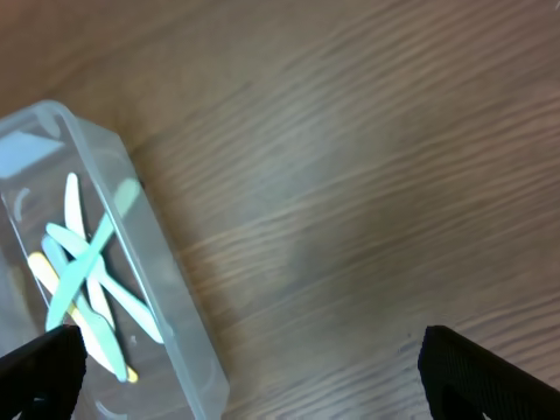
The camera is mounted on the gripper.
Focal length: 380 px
**Question:** What's the distance to the surface at (513, 399) from the camera position?
**Answer:** 7 cm

**Question:** Distance of the surface at (321, 81) from the lens?
**Answer:** 35 cm

**Question:** How far would I have to move to get from the surface at (238, 56) to the surface at (6, 314) in a straight line?
**Answer:** 36 cm

**Question:** From where this photo was taken, how far away is the surface at (6, 314)?
**Answer:** 37 cm

